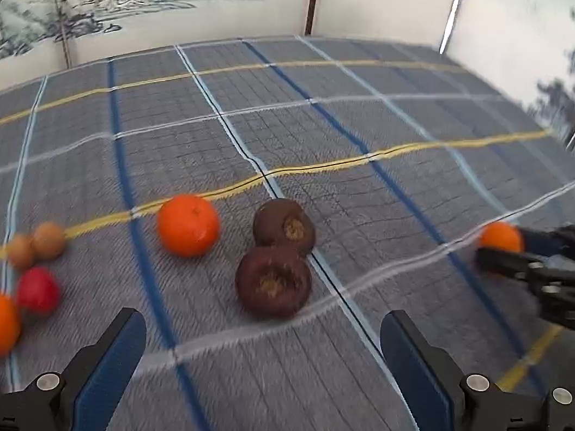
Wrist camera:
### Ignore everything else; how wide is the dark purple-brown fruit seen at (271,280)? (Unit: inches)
1.6 inches

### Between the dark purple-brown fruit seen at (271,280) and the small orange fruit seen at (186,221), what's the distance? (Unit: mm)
60 millimetres

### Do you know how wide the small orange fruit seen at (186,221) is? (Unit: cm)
3.7 centimetres

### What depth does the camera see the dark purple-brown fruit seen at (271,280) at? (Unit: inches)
6.8 inches

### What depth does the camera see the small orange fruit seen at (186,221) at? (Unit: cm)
19.1 centimetres

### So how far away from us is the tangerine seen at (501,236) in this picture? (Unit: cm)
19.4 centimetres

